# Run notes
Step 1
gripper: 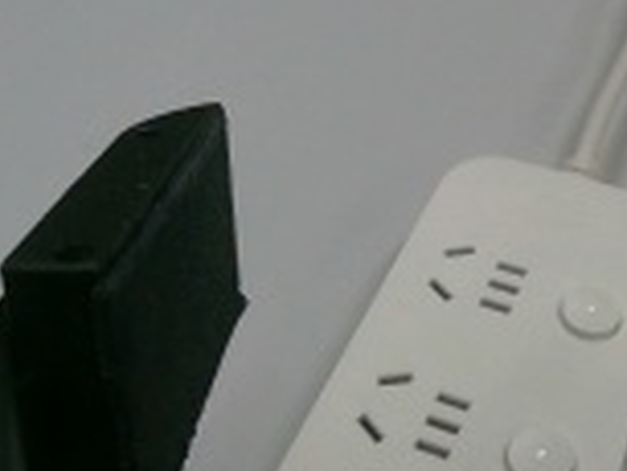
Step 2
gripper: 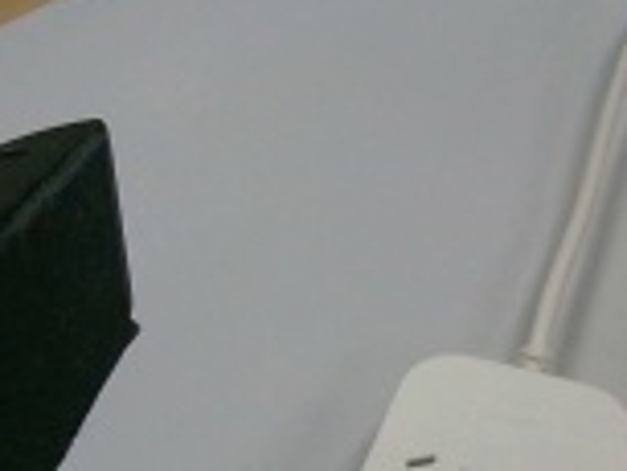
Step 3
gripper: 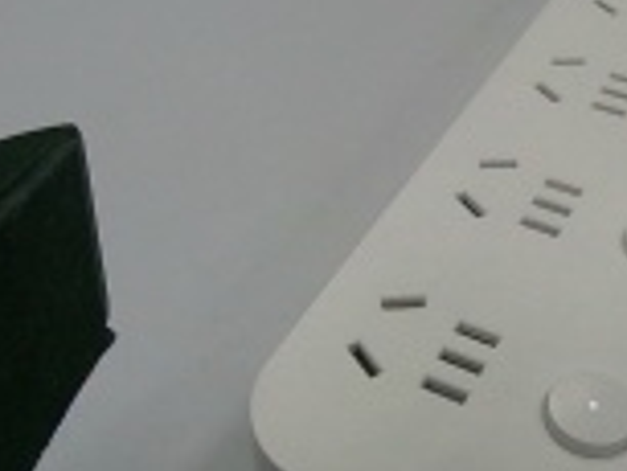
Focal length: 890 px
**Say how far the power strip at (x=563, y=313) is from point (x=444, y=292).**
2.1 centimeters

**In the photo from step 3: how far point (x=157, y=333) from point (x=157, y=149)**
6.4 centimeters

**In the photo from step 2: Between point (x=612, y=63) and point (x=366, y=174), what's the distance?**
14.9 centimeters

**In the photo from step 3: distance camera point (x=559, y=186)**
17.6 centimeters

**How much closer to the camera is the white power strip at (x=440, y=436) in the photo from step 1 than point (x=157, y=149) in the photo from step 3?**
4.8 centimeters

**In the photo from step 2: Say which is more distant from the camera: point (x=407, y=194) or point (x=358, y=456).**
point (x=407, y=194)

